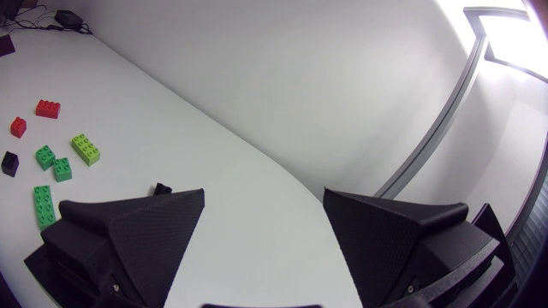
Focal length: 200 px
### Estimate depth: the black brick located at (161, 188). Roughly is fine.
It's about 31cm away.

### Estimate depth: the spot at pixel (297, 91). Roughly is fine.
It's about 72cm away.

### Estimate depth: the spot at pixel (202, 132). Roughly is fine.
It's about 61cm away.

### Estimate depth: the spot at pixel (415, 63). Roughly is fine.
It's about 64cm away.

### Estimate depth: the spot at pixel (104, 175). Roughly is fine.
It's about 25cm away.

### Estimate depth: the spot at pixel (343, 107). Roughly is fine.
It's about 73cm away.

